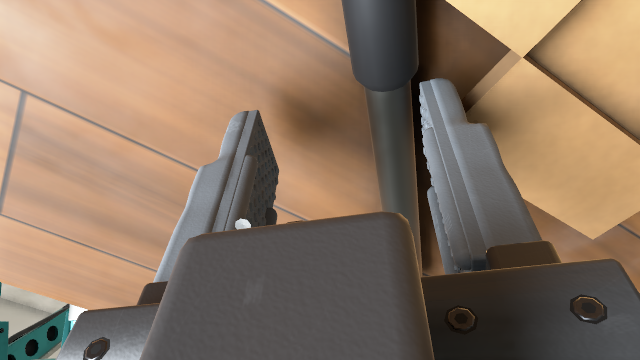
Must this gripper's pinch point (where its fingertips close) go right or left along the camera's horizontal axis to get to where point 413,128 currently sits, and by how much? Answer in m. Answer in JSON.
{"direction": "right", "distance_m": 0.026}

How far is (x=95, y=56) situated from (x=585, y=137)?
17.5 cm

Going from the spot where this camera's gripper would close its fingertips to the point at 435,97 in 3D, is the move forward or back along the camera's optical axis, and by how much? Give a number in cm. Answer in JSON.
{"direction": "back", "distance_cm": 2.3}

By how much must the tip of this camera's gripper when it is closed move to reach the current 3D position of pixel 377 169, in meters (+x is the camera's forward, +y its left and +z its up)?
(0.015, -0.014, -0.014)

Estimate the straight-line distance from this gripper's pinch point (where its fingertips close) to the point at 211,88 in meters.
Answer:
0.05

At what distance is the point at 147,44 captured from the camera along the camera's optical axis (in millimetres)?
154

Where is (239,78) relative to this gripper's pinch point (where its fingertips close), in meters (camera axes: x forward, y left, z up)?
(0.004, 0.038, 0.019)

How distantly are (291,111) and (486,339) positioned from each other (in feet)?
0.40

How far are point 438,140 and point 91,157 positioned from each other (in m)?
0.15

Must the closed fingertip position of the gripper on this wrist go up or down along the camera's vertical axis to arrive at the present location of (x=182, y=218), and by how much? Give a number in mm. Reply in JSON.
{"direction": "down", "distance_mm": 28}

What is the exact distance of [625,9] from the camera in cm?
13.2

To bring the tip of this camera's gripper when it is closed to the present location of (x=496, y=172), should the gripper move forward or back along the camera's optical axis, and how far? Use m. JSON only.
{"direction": "back", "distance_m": 0.054}

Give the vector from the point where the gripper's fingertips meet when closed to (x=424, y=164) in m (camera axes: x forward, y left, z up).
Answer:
(0.028, -0.036, -0.012)

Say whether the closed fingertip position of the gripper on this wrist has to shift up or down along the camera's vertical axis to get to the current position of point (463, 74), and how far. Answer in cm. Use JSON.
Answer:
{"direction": "up", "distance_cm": 2.0}

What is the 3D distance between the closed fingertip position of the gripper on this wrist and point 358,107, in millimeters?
16

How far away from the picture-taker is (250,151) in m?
0.14

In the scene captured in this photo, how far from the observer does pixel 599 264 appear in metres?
0.07

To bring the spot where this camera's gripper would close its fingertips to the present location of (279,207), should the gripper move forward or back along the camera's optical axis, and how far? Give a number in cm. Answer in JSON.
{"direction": "forward", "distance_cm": 4.8}

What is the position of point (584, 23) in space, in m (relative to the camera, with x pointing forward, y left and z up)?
(0.135, -0.081, 0.048)

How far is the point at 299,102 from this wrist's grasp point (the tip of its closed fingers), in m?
0.02
